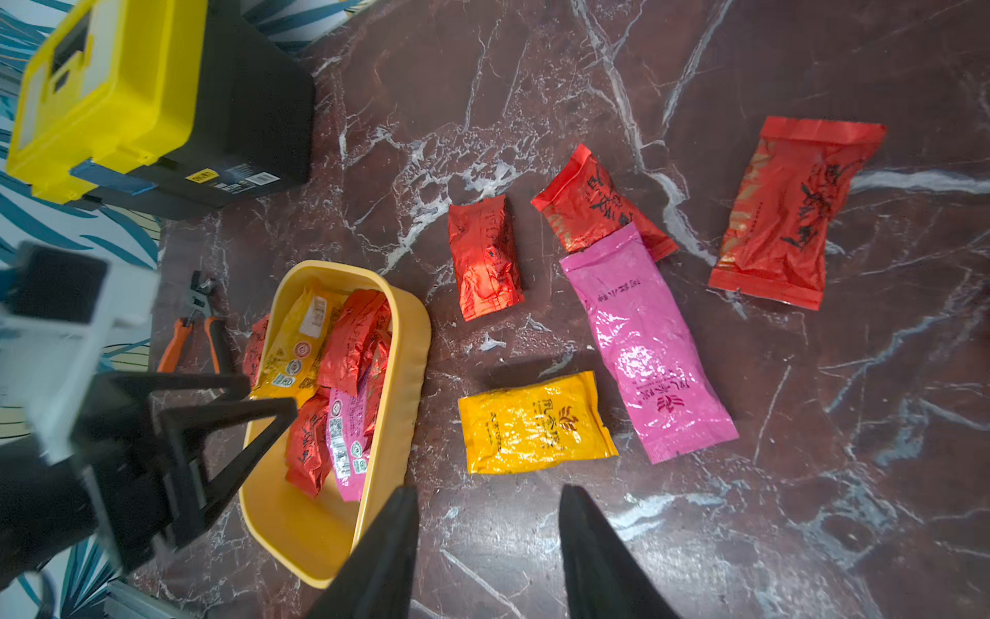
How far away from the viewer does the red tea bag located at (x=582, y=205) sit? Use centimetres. I'd estimate 25.0cm.
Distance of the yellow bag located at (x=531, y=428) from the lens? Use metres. Close to 0.247m.
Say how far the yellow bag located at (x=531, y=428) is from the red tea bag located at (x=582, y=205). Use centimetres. Around 15.4cm.
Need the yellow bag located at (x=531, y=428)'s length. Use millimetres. About 103mm, I think.
